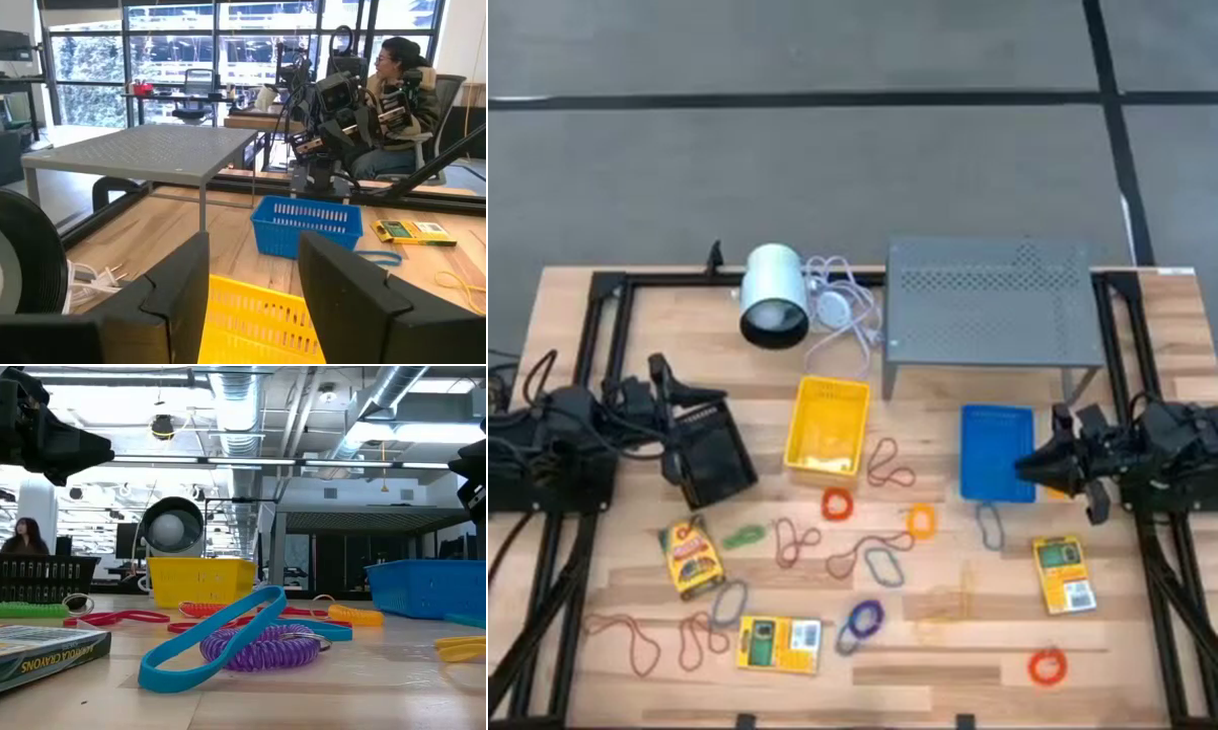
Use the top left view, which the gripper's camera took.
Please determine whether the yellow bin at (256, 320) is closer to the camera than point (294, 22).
Yes
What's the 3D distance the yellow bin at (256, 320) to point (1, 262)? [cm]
Approximately 22.3 centimeters
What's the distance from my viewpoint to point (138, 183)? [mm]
Approximately 728 millimeters
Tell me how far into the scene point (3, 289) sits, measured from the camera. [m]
Approximately 0.233 meters
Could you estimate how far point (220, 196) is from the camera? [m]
Approximately 0.738 meters
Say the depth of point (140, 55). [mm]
Approximately 4137 millimeters
